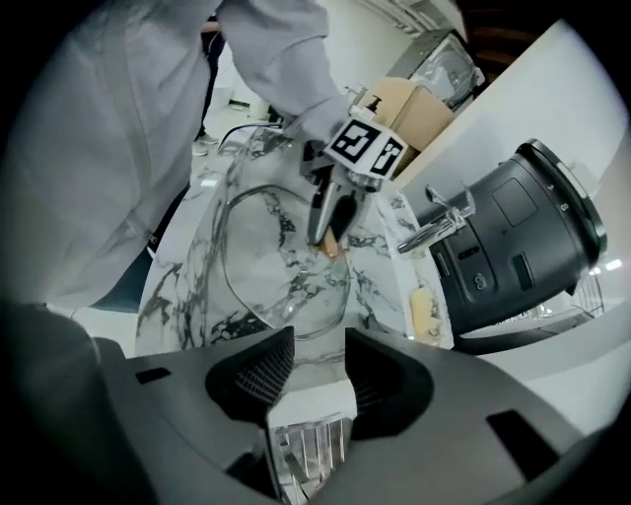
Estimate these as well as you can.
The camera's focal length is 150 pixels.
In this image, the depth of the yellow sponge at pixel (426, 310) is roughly 26.4cm.
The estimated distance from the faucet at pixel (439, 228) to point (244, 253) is 38.0cm.
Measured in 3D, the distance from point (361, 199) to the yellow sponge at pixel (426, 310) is 26.4cm.
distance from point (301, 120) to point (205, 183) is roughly 14.6cm
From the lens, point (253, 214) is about 33.0cm away.
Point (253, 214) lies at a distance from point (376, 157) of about 28.8cm.
